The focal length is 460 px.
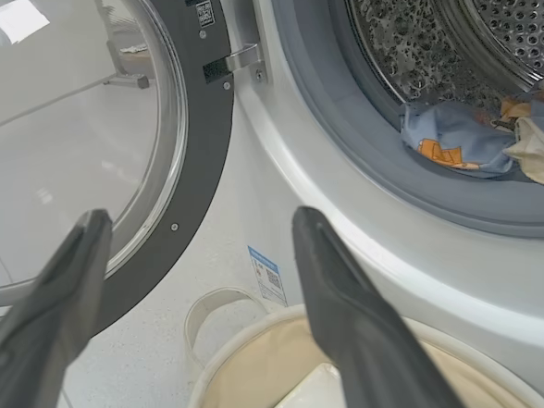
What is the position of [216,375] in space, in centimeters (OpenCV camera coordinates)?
(-5.1, 15.5, 42.9)

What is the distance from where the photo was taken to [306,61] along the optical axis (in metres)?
0.425

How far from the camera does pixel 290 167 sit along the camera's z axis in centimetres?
51.2

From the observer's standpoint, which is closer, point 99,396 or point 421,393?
point 421,393

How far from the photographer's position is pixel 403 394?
0.070 metres

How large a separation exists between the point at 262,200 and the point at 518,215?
0.300 metres

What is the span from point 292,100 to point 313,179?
0.301ft

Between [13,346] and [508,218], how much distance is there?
35.6cm

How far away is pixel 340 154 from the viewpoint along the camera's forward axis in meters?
0.459

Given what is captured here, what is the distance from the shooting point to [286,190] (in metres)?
0.527

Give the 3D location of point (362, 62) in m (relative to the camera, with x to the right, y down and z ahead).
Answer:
(0.090, -0.142, 0.461)

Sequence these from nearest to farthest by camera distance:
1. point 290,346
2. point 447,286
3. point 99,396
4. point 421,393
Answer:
point 421,393 < point 447,286 < point 290,346 < point 99,396

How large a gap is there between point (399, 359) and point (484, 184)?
355 millimetres

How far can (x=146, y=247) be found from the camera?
466mm

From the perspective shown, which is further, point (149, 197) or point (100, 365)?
point (100, 365)

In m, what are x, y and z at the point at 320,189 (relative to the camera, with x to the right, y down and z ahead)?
(0.051, -0.017, 0.505)

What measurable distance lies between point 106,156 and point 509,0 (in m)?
0.544

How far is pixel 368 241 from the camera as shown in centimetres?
48.1

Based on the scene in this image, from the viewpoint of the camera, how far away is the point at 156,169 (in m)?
0.444

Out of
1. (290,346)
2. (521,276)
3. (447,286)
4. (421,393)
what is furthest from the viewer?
(290,346)

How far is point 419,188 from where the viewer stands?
0.407 m

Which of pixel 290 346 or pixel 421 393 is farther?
pixel 290 346

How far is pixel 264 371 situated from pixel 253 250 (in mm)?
231
